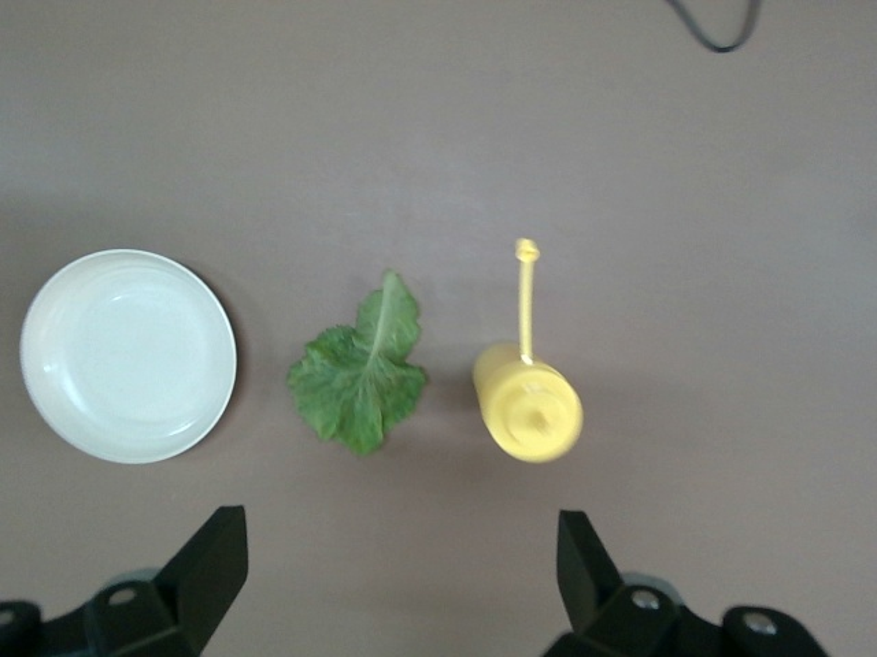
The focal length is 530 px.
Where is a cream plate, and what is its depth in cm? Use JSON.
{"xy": [129, 356], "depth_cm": 50.3}
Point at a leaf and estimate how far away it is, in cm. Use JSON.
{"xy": [354, 386], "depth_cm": 49.3}
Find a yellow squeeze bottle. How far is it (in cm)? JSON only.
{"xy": [530, 407], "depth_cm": 33.5}
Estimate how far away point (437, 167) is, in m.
0.492
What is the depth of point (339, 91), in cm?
48.7
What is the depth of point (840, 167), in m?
0.490
